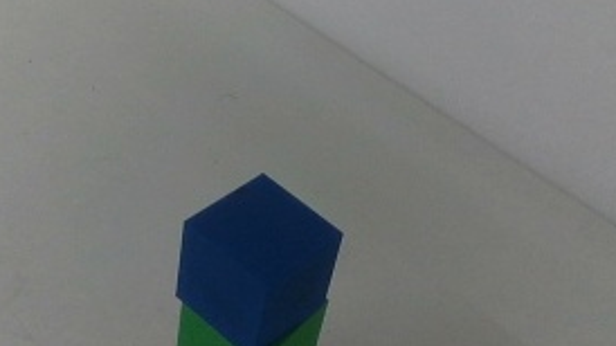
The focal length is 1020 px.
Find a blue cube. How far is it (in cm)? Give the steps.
Location: (257, 246)
Edges: (204, 320), (305, 205)
Size in the image = √((305 − 204)² + (320 − 205)²) = 153 px
True size ≈ 7.0 cm
Depth = focal length × true size ÷ size in the image = 1020 × 7.0 ÷ 153 = 46.7 cm
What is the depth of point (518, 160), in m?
0.743
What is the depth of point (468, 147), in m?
0.746
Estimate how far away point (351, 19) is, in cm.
78.6
